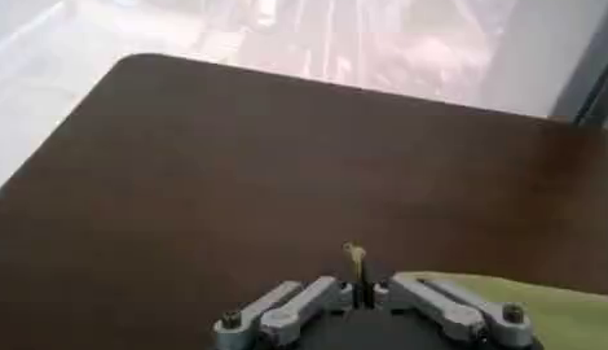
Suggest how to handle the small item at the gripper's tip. Grip it gently and move slowly
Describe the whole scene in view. A dark brown surface with a rounded corner fills most of the view, with a bright, washed-out, shiny area beyond it. A gripper with grey metal linkages reaches in from the bottom edge, with a small yellowish item at its tip. Part of something pale yellow-green lies at the lower right.
At what distance from the camera does the point near <602, 332> appear (centimetres)? 22.3 centimeters
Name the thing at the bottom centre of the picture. A robot gripper
Can you measure pixel <255, 201> to the point near <602, 332> (centimetres)? 21.6 centimeters
